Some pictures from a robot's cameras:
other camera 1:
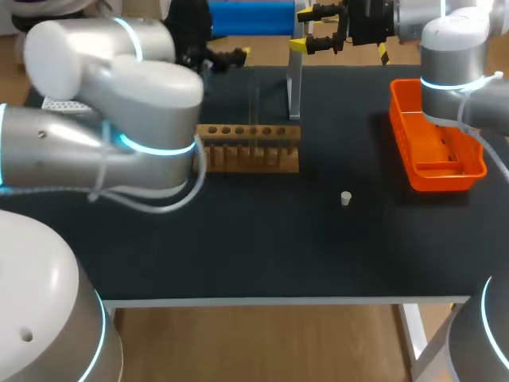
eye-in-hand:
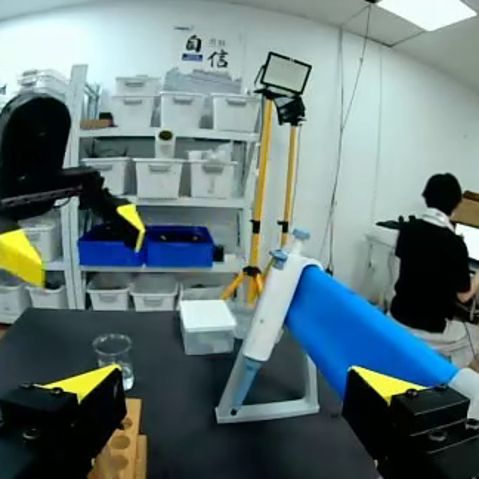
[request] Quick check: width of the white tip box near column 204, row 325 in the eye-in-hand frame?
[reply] roughly 10.8 cm
